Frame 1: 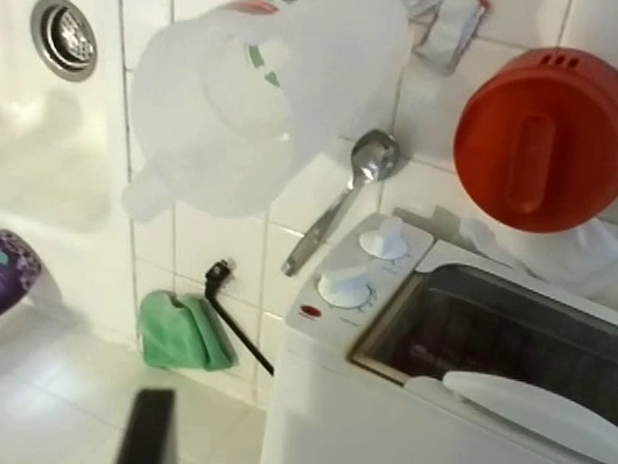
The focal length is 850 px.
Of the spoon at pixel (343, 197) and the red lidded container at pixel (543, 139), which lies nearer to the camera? red lidded container
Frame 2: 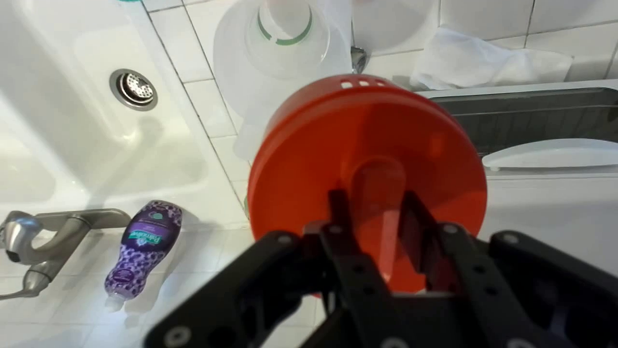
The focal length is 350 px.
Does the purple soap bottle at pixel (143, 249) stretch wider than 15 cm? no
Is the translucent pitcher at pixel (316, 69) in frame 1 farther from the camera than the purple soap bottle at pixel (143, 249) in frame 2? no
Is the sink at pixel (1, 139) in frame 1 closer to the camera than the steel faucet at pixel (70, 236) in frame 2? no
